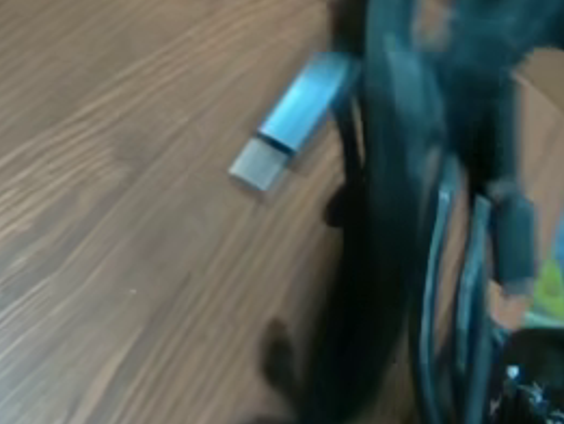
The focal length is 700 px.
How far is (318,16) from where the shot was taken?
796 mm

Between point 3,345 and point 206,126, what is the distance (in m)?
0.271

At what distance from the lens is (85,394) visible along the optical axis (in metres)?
0.461

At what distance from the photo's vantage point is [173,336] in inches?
20.24

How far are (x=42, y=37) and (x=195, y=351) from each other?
299 mm

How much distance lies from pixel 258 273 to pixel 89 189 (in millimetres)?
152

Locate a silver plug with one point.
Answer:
(286, 120)

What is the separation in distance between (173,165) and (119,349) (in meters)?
0.170

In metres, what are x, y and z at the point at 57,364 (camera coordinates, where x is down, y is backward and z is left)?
(0.102, -0.460, 0.150)

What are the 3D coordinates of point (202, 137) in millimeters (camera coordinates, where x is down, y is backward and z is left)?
(-67, -621, 72)

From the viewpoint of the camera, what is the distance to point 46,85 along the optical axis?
562 millimetres

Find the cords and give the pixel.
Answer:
(431, 265)

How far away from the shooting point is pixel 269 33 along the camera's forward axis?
2.421 ft

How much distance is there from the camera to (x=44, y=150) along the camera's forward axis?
53.2cm

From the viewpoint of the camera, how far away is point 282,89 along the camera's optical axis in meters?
0.703

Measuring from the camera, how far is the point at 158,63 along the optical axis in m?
0.638
